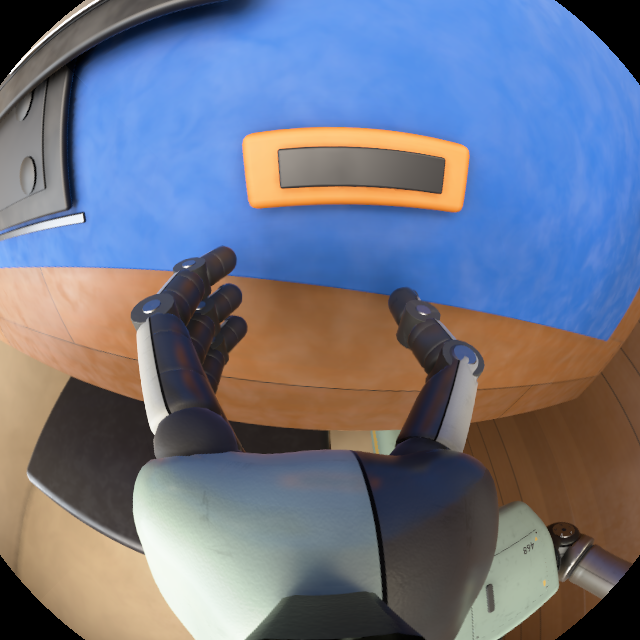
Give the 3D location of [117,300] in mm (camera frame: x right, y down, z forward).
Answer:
(-200, -19, 177)

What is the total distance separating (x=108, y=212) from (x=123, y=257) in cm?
4.0

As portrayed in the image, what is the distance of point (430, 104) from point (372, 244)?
0.101 metres

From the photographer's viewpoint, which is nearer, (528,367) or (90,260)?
(90,260)

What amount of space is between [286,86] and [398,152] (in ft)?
0.236

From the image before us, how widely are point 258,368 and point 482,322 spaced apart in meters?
0.234

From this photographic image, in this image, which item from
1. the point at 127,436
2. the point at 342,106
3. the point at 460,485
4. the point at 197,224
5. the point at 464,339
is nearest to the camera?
the point at 460,485

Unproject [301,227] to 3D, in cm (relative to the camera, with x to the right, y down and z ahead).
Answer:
(-1.1, -5.7, 14.0)

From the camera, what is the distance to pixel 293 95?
8.8 cm

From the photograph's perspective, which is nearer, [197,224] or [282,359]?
[197,224]

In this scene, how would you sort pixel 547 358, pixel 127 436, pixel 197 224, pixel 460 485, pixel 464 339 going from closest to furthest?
pixel 460 485
pixel 197 224
pixel 464 339
pixel 547 358
pixel 127 436

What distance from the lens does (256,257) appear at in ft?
0.499

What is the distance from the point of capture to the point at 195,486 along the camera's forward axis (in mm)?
27

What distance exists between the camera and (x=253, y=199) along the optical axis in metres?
0.116

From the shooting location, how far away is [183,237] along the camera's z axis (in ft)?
0.456

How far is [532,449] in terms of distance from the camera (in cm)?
74.3

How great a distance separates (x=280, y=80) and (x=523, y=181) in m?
0.175

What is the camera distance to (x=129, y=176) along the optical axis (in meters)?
0.105

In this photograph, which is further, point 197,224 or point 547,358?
point 547,358

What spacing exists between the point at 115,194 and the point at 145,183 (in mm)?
31

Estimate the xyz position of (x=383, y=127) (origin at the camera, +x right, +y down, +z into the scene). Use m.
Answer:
(0.036, -0.108, 0.101)

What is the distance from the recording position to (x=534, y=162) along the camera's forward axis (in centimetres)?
9.7

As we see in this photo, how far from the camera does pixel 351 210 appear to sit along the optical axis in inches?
5.27
